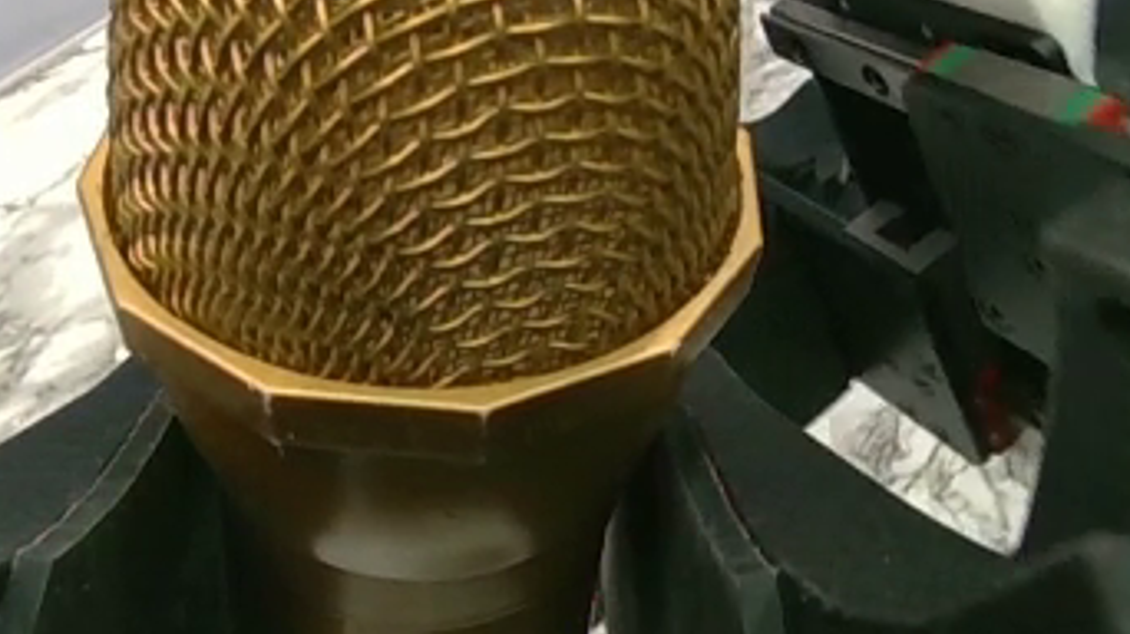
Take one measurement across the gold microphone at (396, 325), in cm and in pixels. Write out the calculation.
True span ≈ 4.2 cm
Opposite edges: (130, 347), (736, 298)
Span in pixels = √((736 - 130)² + (347 - 298)²) = 608 px
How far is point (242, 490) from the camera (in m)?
0.096
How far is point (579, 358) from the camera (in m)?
0.084
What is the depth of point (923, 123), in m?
0.181
